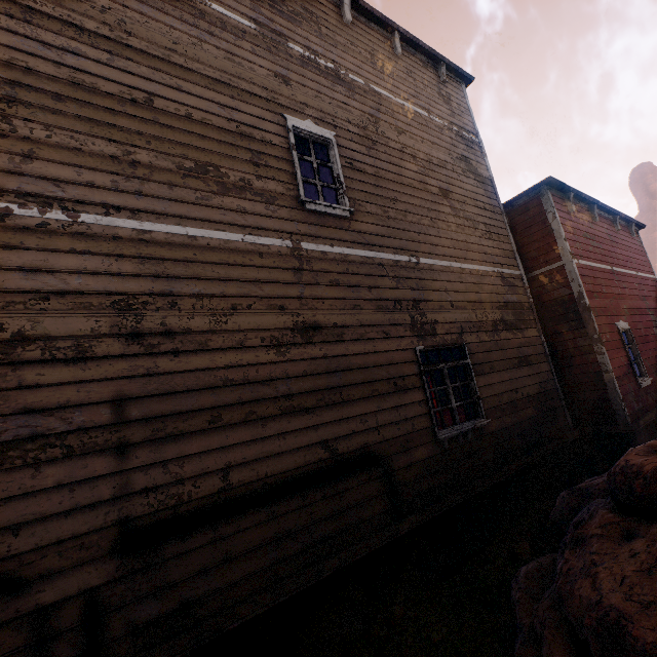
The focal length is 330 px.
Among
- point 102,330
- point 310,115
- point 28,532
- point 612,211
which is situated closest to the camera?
point 28,532

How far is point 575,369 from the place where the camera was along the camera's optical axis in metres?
8.09

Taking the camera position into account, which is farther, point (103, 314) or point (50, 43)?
point (50, 43)

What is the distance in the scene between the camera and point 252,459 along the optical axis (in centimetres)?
364

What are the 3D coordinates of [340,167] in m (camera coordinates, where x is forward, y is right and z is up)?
(5.70, 0.20, 2.79)

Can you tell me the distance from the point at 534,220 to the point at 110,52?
30.9 feet

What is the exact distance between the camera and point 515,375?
7.05 m

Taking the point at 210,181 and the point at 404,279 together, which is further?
the point at 404,279

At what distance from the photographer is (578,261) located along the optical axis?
8375mm

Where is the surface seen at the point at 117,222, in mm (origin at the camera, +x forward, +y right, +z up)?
(3539, -2273, 1145)

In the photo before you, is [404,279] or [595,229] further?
[595,229]

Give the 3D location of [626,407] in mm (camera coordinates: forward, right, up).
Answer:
(7566, 6869, -1809)

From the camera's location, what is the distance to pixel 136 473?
120 inches

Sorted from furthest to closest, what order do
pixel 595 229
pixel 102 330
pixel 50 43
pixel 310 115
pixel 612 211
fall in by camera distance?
1. pixel 612 211
2. pixel 595 229
3. pixel 310 115
4. pixel 50 43
5. pixel 102 330

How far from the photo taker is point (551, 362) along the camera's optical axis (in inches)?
318

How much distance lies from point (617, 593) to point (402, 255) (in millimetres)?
4977

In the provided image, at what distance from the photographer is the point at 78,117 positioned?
363cm

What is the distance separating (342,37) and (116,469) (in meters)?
8.69

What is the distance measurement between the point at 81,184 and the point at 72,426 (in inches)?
97.3

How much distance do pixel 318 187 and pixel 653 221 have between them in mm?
105826

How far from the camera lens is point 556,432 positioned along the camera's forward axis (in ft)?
24.1

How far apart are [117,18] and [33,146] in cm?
230

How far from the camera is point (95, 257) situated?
11.0 ft
